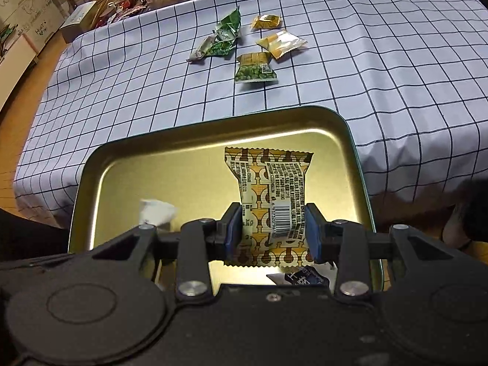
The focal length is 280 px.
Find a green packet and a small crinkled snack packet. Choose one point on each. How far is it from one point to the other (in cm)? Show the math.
Green packet: pixel (253, 69), depth ≈ 34.8 cm
Small crinkled snack packet: pixel (271, 177), depth ≈ 13.6 cm
Difference across the image ≈ 11.6 cm
Depth difference = 34.8 - 13.6 = 21.2 cm
Total distance = √(difference across the image² + depth difference²) = √(11.6² + 21.2²) = 24.2 cm
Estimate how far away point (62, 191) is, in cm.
33.8
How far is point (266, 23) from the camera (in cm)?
42.7
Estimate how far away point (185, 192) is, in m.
0.28
